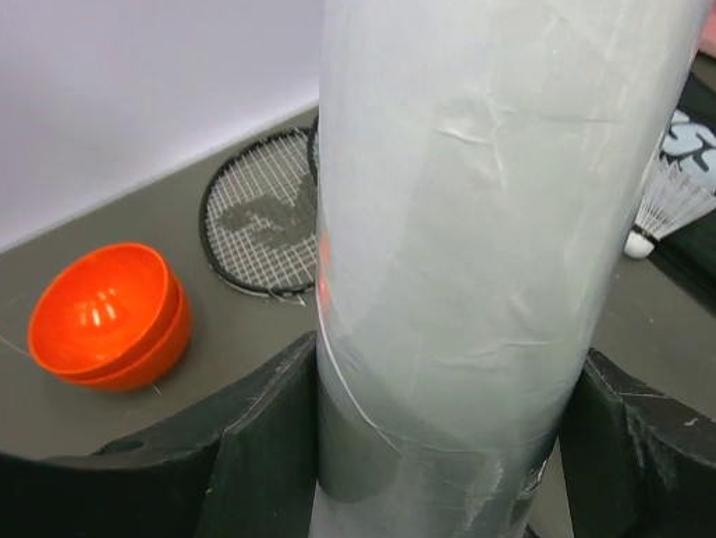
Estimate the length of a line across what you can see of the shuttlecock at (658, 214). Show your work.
Real span: about 9.0 cm
Endpoints: (627, 255), (690, 175)
Span in pixels = sqrt((690 - 627)^2 + (255 - 175)^2) = 102 px
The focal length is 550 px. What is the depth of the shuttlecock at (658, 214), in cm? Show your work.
Distance from the camera = focal length * real span / span in pixels = 550 * 9.0 / 102 = 48.5 cm
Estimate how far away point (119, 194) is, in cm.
62.3
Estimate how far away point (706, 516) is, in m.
0.060
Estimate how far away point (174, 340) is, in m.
0.426
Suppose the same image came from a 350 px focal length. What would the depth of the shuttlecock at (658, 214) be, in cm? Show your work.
Distance from the camera = focal length * real span / span in pixels = 350 * 9.0 / 102 = 30.9 cm
